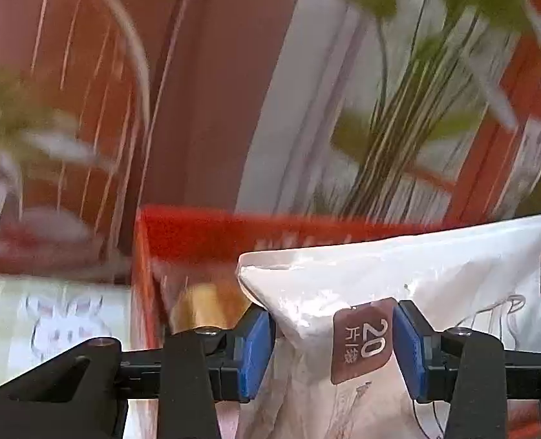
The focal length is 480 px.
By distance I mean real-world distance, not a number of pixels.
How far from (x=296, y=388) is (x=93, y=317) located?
311 millimetres

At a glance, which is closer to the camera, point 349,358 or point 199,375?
point 199,375

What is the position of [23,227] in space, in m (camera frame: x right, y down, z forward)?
(-0.266, 0.011, 0.473)

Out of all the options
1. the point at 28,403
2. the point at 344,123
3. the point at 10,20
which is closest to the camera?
the point at 28,403

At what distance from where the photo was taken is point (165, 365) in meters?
0.088

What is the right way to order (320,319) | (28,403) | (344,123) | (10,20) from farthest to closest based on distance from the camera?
(344,123)
(10,20)
(320,319)
(28,403)

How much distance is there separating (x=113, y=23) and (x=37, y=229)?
0.230 metres

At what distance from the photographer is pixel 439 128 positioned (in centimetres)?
52.7

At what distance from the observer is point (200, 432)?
6.7 cm

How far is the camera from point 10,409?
69 mm

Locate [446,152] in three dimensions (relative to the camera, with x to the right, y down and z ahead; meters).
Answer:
(0.207, -0.079, 0.545)

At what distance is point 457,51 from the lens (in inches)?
18.74

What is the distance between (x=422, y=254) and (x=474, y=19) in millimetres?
413

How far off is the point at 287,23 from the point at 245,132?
0.117 m

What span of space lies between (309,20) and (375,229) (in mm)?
207

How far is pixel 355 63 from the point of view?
0.469 meters

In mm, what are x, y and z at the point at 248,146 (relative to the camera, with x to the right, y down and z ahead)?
(-23, -74, 492)

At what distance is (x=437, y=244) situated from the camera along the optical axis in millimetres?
158

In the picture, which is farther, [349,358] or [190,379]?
[349,358]

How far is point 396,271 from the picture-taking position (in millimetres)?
149

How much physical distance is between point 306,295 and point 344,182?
0.419 meters

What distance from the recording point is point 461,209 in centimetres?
58.4

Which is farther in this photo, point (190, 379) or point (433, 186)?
point (433, 186)
